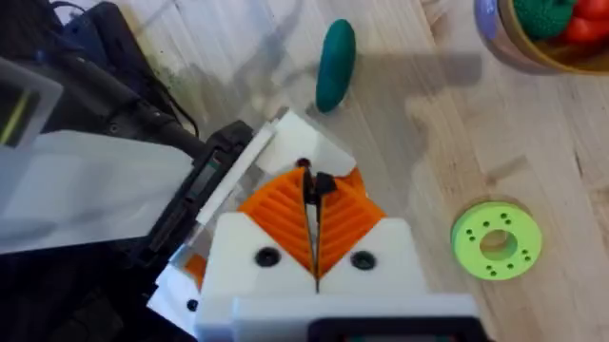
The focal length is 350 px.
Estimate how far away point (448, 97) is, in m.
0.357
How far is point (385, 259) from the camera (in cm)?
13.0
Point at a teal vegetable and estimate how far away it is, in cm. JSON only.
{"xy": [337, 63], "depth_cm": 33.5}
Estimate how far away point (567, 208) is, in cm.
37.2
